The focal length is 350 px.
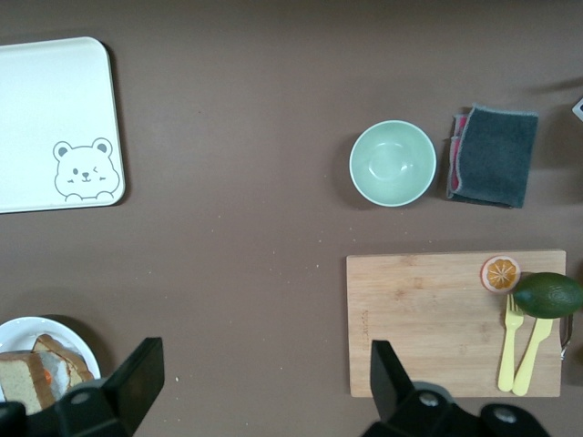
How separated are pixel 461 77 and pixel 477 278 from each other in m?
0.306

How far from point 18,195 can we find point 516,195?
2.659ft

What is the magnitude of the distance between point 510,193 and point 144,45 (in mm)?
610

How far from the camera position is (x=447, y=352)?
56.1cm

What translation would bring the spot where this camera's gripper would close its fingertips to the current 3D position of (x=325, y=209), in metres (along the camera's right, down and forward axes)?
(0.062, -0.076, 0.402)

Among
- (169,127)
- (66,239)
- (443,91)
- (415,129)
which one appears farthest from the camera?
(66,239)

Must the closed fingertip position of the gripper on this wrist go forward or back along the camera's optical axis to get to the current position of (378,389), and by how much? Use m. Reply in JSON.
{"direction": "back", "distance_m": 0.031}

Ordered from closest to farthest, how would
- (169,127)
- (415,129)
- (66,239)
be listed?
(415,129)
(169,127)
(66,239)

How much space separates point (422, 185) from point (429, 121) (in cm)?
11.0

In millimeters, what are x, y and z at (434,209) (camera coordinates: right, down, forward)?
(221, -16, 551)

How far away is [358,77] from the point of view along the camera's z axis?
53.7 cm

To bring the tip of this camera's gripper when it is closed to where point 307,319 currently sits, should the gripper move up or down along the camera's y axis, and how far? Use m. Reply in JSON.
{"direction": "down", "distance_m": 0.106}

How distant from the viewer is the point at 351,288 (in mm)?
563

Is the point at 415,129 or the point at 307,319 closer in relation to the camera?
the point at 415,129

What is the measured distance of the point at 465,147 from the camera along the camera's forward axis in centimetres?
51.7

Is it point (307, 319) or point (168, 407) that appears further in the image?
point (168, 407)

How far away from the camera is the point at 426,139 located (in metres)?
0.485

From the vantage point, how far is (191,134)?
570 millimetres

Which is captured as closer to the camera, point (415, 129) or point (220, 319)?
point (415, 129)

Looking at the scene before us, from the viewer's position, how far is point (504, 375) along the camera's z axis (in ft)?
1.816

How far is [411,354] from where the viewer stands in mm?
566

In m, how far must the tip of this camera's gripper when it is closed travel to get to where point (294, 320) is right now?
0.442

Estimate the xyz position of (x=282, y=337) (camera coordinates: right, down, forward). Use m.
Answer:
(-0.019, 0.199, 0.597)

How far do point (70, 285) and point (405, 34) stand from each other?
69.5cm

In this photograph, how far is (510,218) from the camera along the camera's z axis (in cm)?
54.2

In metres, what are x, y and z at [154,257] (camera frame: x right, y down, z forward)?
(-0.238, 0.063, 0.600)

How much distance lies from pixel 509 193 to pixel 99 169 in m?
0.648
